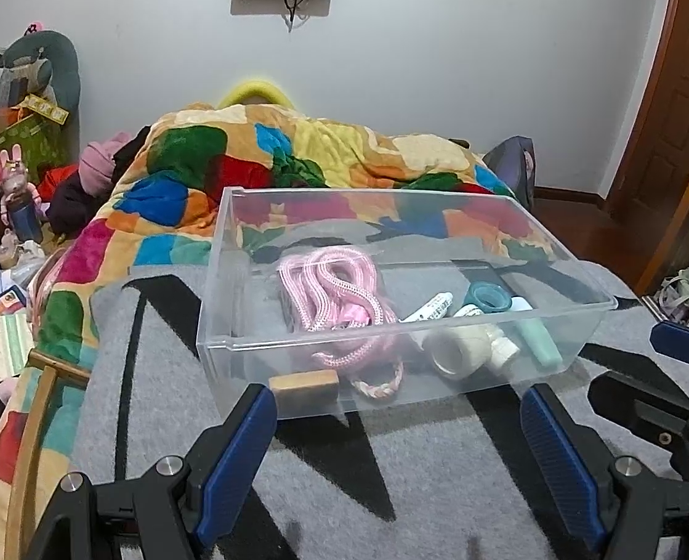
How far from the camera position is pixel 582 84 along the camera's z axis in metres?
1.611

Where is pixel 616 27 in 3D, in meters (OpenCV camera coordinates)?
(1.462, -1.479, 1.367)

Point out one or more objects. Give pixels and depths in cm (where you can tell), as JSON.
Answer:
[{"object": "mint bottle", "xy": [537, 337], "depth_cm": 20.7}, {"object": "teal ring", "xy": [489, 297]}, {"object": "wooden block", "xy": [304, 387], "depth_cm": 18.9}, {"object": "clear plastic bin", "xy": [228, 286]}, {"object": "colourful quilt", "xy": [301, 162], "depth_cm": 79.8}, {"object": "pink rope", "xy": [332, 292]}]

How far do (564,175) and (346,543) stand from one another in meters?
2.424

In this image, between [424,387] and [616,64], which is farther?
[616,64]

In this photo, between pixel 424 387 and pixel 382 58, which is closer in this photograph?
pixel 424 387

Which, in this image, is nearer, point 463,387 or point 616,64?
point 463,387

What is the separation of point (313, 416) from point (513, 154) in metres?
1.758

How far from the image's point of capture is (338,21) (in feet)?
4.409

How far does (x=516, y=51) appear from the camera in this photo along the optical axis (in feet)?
4.878

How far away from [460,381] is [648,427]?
0.440 ft

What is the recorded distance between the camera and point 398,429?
20.9 centimetres

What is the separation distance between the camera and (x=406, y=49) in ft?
4.788

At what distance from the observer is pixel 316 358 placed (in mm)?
176

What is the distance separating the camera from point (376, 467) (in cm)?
18.9

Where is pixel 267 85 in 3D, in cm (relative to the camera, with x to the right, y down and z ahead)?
(-35.7, -83.4, 146.9)

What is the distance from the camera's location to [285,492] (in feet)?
0.570

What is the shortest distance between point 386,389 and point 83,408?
0.656ft
